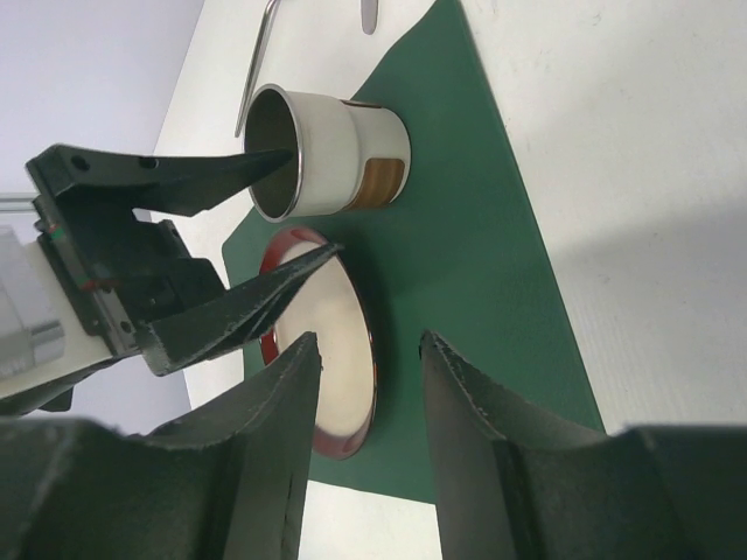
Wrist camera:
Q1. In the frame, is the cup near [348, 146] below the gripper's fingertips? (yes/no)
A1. No.

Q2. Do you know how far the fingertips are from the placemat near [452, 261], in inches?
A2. About 5.4 in.

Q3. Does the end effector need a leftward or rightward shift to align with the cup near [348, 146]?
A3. Left, that's it.

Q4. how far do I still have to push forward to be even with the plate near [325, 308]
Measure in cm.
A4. 14.9 cm from the fingertips.

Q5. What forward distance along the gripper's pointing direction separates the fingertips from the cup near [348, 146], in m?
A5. Close to 0.141 m.

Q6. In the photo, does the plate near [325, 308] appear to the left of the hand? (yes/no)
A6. Yes

